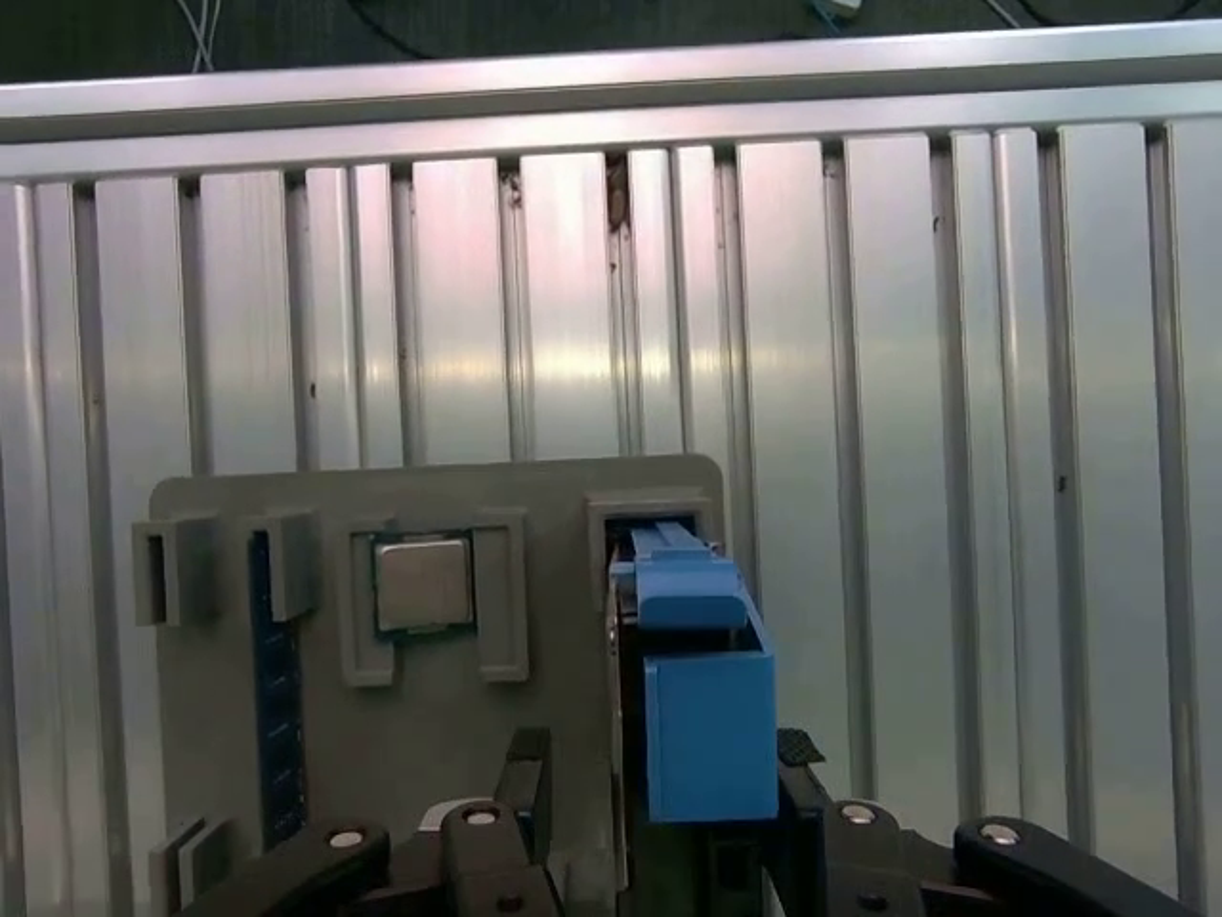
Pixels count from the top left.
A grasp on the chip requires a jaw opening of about 3 centimetres.
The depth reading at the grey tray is 27 centimetres.
